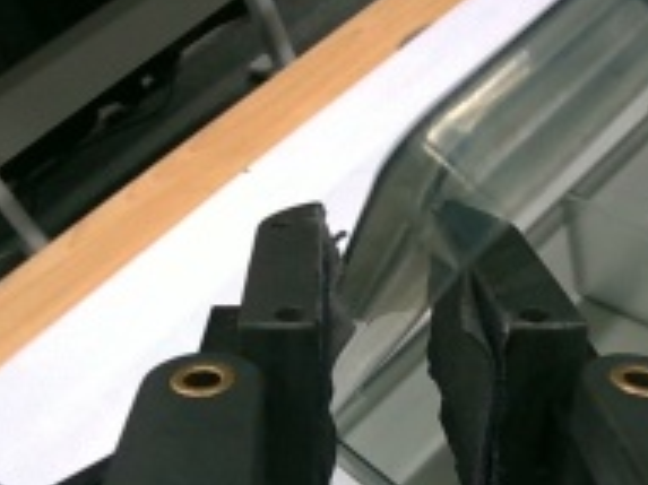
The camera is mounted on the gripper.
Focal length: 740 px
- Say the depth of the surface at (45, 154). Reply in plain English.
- 199.1 centimetres, roughly.
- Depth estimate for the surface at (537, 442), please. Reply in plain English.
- Estimated at 8.5 centimetres.
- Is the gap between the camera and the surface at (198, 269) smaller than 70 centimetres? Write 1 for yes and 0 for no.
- 1
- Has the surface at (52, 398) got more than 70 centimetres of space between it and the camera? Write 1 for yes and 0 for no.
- 0
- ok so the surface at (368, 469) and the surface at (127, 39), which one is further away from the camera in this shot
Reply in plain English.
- Looks like the surface at (127, 39).
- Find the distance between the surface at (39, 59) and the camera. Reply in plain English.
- Somewhere near 158.8 centimetres.
